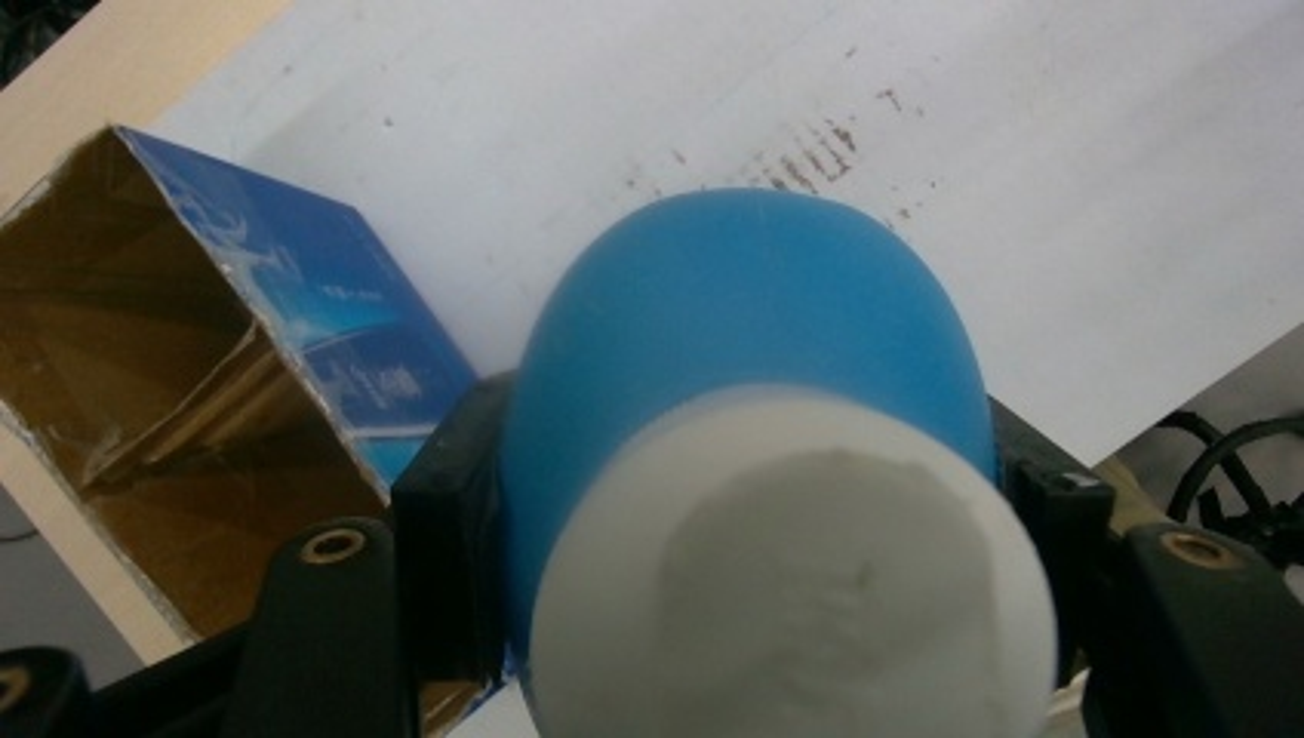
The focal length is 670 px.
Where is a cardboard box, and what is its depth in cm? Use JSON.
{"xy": [238, 373], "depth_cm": 25.9}
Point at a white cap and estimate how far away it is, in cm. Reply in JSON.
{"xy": [795, 588], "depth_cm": 5.8}
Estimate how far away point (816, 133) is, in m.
0.382
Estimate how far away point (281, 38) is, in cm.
39.8
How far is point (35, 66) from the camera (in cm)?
42.9
